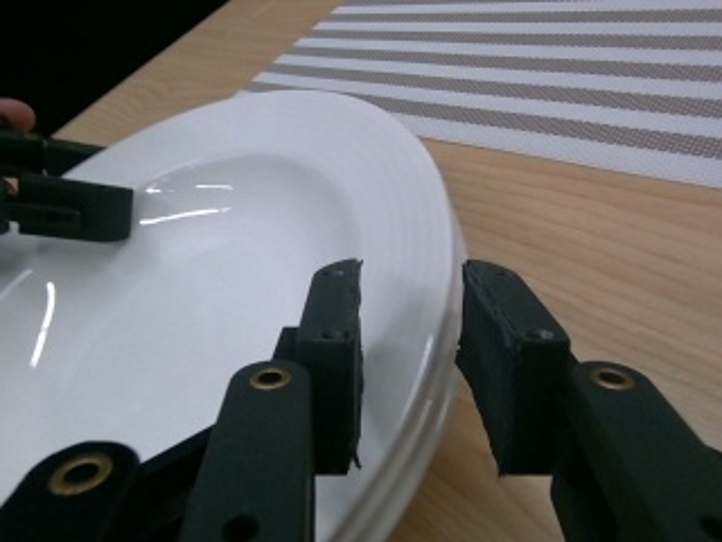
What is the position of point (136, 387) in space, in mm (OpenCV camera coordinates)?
(-85, 44, 188)

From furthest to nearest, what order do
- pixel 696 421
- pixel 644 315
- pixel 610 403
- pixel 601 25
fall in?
pixel 601 25 > pixel 644 315 > pixel 696 421 > pixel 610 403

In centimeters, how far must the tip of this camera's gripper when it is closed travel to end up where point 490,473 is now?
6.1

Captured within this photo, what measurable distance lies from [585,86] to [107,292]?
9.22 inches

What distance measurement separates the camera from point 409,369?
0.092 metres

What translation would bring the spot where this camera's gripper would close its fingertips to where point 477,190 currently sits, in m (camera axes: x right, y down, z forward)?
(0.038, -0.040, 0.095)

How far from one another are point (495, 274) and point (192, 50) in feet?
1.476

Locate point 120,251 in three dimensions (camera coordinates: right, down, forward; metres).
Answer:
(-0.107, -0.009, 0.221)

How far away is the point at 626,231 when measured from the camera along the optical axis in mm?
169

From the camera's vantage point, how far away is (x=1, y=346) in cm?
20.2

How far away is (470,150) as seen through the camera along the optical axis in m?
0.225

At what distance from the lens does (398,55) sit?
0.997 feet

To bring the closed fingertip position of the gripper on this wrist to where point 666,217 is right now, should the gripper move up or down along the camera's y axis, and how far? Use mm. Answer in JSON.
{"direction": "up", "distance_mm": 25}

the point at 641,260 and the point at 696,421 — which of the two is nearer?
the point at 696,421

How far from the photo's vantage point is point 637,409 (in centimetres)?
6.1

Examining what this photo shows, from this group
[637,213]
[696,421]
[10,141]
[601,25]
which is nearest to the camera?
[696,421]

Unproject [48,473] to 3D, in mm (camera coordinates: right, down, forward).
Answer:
(-34, 22, 54)

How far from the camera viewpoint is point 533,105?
22.8 cm

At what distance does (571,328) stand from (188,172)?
0.542ft

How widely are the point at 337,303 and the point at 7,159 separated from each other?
0.727 ft

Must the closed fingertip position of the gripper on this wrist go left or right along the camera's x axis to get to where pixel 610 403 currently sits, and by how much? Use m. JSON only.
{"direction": "right", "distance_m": 0.021}

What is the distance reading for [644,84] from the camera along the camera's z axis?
21.0cm

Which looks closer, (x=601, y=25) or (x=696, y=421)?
(x=696, y=421)

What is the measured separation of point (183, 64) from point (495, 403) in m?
0.449

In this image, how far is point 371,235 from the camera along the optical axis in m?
0.136

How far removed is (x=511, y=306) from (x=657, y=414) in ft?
0.087

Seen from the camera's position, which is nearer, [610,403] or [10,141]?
[610,403]
